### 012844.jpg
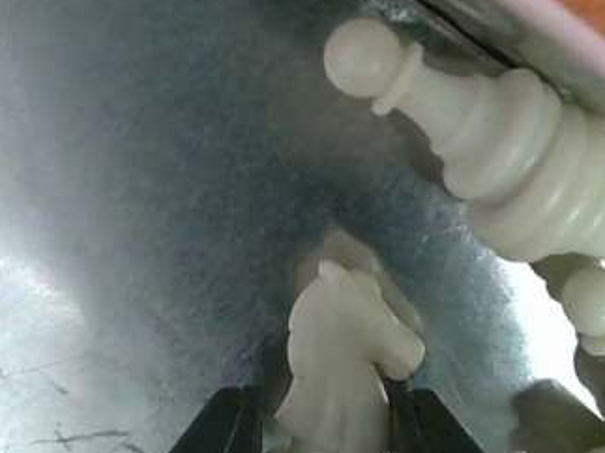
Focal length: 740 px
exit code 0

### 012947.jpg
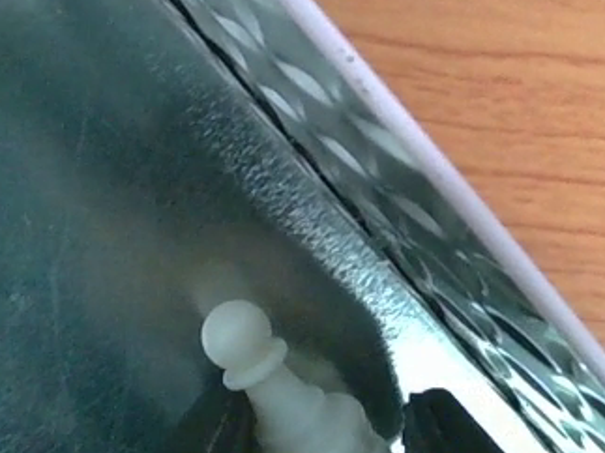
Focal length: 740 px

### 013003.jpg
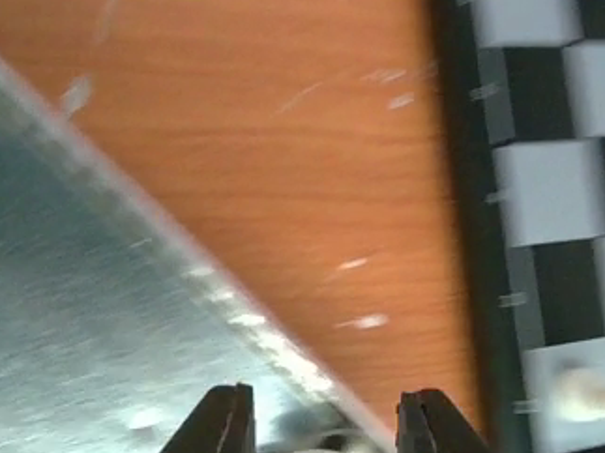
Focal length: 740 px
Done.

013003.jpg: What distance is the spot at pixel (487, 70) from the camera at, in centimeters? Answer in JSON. {"value_cm": 23.0}
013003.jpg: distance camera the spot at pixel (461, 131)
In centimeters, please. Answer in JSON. {"value_cm": 22.7}
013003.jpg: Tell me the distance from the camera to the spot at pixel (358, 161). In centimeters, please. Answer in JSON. {"value_cm": 23.1}
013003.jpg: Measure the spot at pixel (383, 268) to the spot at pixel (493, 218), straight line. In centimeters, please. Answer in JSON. {"value_cm": 3.7}
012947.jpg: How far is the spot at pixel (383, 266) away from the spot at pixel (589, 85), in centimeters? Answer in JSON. {"value_cm": 4.4}
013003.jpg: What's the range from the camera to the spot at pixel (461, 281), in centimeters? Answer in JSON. {"value_cm": 23.7}
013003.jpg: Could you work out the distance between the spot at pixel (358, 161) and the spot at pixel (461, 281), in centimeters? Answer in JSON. {"value_cm": 5.1}
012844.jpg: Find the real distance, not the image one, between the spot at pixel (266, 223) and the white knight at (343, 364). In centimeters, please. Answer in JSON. {"value_cm": 2.1}
